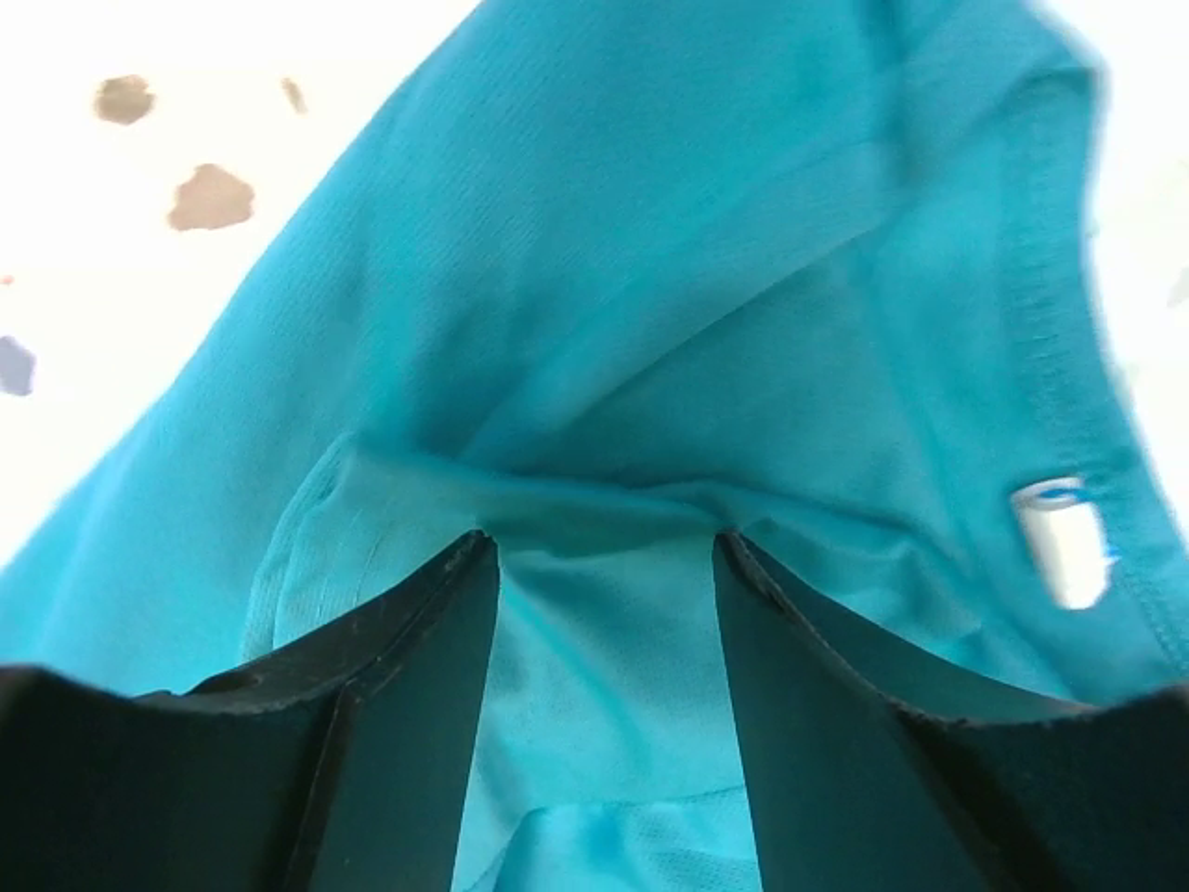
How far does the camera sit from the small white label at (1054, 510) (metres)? It's roughly 0.144 m from the lens.
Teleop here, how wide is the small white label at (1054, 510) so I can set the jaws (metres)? The small white label at (1054, 510): about 0.014 m.
